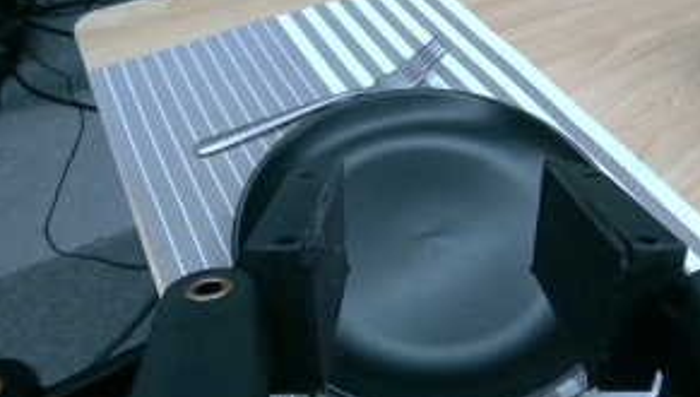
plate visible = yes
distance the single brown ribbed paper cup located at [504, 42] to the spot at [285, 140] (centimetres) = not found
